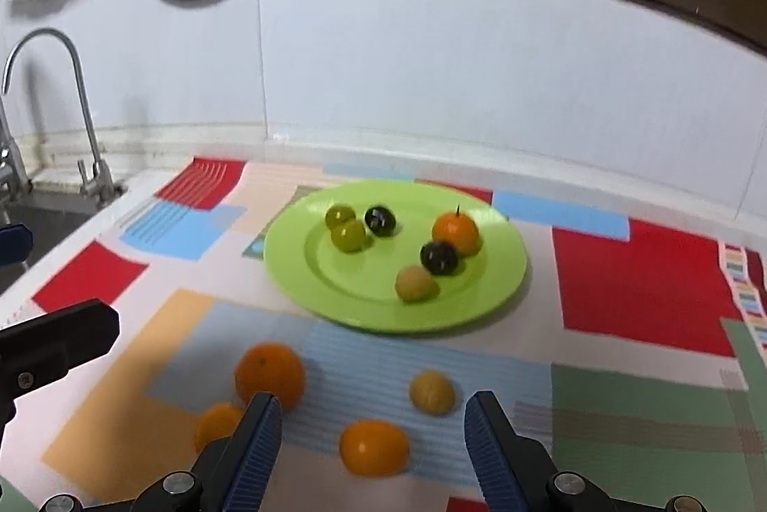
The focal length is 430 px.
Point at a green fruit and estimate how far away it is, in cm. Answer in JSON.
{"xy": [349, 239], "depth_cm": 35.6}
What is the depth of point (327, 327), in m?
0.301
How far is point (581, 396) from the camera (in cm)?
25.0
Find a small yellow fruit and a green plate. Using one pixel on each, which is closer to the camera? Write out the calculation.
Small yellow fruit: pixel (430, 389), depth ≈ 23.2 cm
Green plate: pixel (349, 289), depth ≈ 32.8 cm
Comparison: 23.2 < 32.8
Answer: small yellow fruit
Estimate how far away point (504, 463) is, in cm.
8.5
